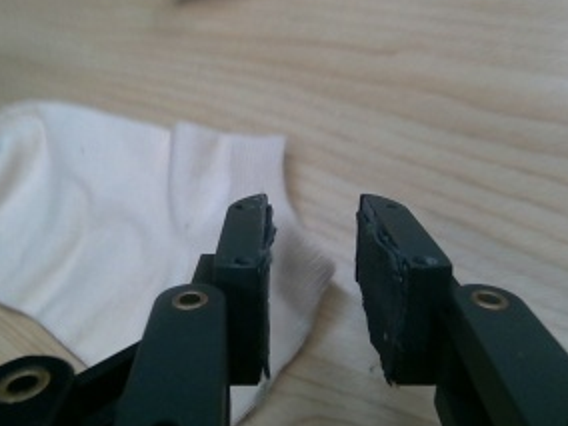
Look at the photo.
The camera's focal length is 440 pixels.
**Pick the farther one: the spot at pixel [149, 99] or the spot at pixel [291, 149]. Answer in a sentence.**
Given the spot at pixel [149, 99] and the spot at pixel [291, 149], the farther one from the lens is the spot at pixel [149, 99].

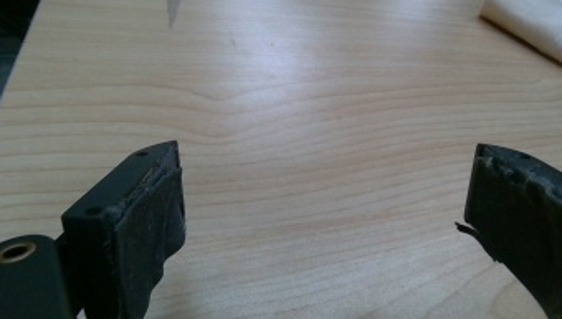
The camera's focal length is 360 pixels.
**Pick the farther one: the spot at pixel [53, 243] or the spot at pixel [359, 263]. Answer in a sentence.**
Given the spot at pixel [53, 243] and the spot at pixel [359, 263], the farther one from the lens is the spot at pixel [359, 263].

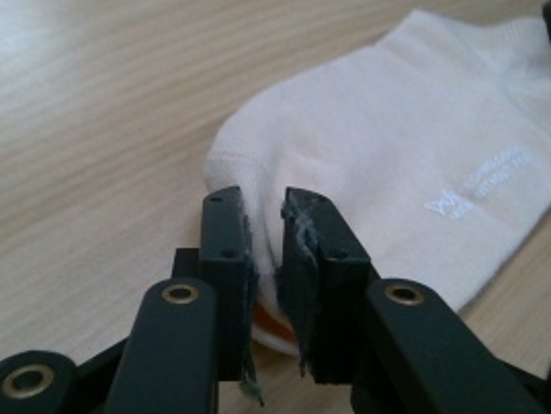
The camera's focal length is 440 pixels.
**Pick the farther one: the spot at pixel [44, 302] or the spot at pixel [490, 343]. Answer in a sentence.**
Given the spot at pixel [44, 302] and the spot at pixel [490, 343], the farther one from the lens is the spot at pixel [490, 343].

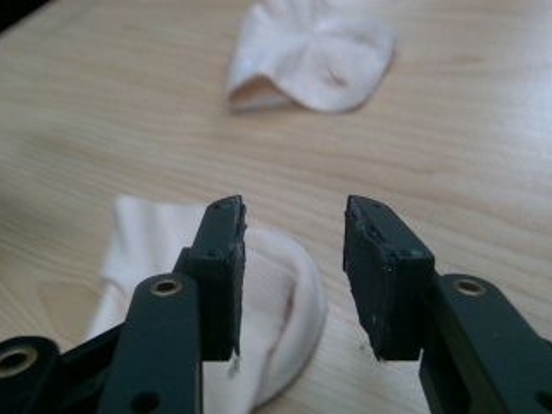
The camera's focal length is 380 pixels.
**Pick the farther one: the spot at pixel [435, 121] or the spot at pixel [402, 259]. Answer in a sentence.**
Given the spot at pixel [435, 121] and the spot at pixel [402, 259], the farther one from the lens is the spot at pixel [435, 121].

